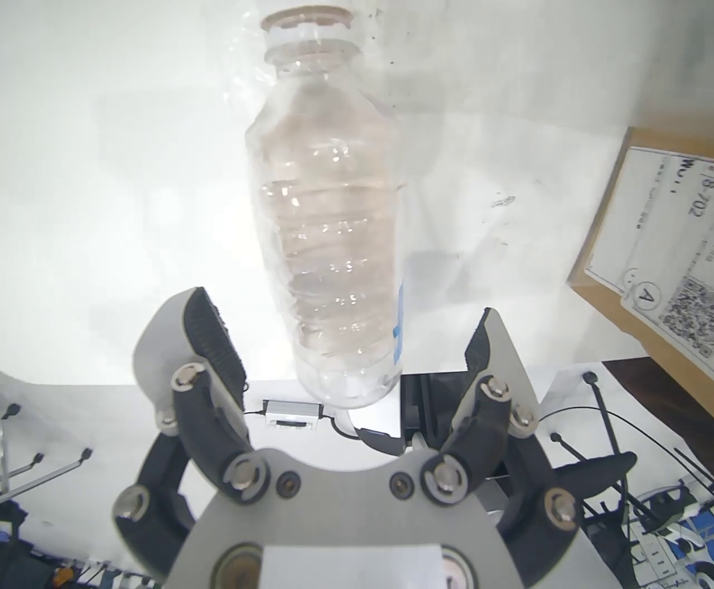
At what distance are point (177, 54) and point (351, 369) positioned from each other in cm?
16.2

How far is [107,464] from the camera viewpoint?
5.020 ft

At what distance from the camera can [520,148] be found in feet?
0.44

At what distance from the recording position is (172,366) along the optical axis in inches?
3.38

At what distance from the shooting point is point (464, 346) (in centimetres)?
21.9

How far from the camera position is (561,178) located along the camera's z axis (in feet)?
0.47

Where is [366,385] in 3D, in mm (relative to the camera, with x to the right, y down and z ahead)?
(10, 47, 142)

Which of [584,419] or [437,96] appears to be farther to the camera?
[584,419]

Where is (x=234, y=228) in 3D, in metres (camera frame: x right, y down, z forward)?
(-0.065, -0.040, 0.153)

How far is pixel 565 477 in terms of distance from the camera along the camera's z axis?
96.4cm

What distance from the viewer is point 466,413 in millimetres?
83

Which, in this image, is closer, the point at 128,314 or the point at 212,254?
the point at 212,254

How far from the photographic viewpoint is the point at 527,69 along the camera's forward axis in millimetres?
113

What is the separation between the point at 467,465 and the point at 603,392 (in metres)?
1.92

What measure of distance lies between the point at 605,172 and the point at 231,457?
0.22 meters

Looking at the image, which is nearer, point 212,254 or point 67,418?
point 212,254

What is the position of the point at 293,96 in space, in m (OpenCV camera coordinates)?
(-0.018, -0.067, 0.086)

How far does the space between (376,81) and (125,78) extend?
0.371 feet

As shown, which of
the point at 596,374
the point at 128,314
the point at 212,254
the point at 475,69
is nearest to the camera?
the point at 475,69

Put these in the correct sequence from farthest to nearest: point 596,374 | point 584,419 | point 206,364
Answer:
point 584,419, point 596,374, point 206,364

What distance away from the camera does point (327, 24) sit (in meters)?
0.07

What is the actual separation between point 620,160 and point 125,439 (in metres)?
2.09

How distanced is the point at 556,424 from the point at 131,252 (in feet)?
6.87
